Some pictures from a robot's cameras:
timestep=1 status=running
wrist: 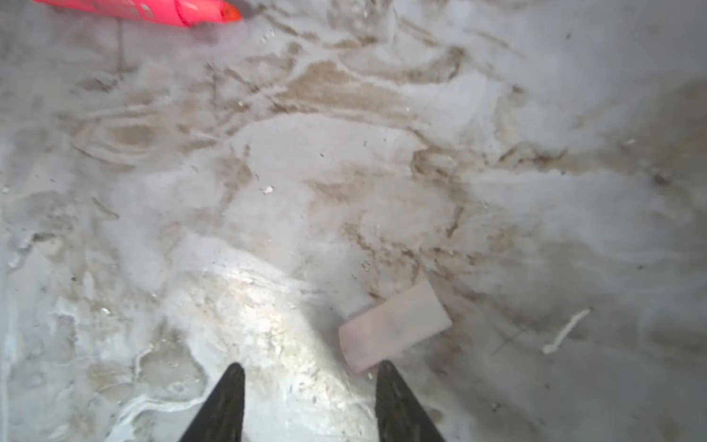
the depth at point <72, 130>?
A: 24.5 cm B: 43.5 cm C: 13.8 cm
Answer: C
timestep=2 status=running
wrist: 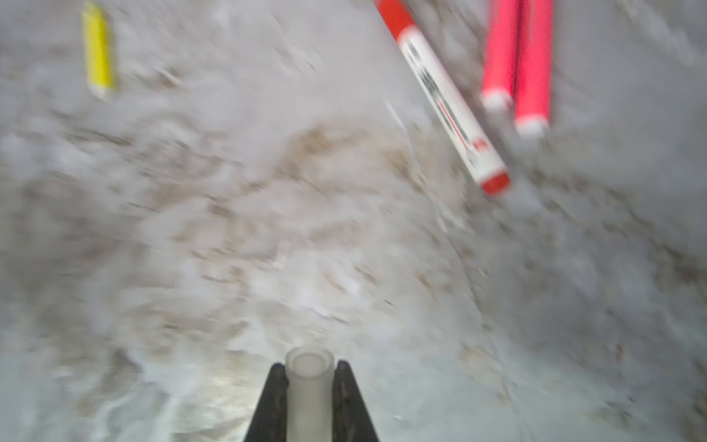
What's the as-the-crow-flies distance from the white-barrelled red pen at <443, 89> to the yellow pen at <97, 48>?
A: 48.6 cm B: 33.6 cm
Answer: B
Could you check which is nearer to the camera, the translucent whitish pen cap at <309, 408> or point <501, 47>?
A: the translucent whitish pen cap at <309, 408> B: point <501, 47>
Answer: A
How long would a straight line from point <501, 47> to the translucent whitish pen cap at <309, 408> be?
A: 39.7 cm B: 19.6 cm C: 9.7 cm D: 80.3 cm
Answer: B
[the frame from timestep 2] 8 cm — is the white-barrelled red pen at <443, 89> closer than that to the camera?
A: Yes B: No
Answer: B
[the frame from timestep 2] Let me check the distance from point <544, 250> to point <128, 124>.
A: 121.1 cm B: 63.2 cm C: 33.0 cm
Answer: C
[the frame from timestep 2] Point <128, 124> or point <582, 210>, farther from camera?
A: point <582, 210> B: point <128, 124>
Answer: B
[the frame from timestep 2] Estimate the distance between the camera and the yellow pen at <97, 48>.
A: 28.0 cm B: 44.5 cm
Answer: A
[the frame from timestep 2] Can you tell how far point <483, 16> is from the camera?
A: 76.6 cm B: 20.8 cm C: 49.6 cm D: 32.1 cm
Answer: B
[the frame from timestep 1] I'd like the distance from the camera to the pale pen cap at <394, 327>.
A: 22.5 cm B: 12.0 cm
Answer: B
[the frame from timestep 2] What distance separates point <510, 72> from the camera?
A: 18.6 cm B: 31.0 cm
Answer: A
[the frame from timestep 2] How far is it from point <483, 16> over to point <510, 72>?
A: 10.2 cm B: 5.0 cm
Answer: B
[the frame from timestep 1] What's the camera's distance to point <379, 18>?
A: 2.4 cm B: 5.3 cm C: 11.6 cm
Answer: C
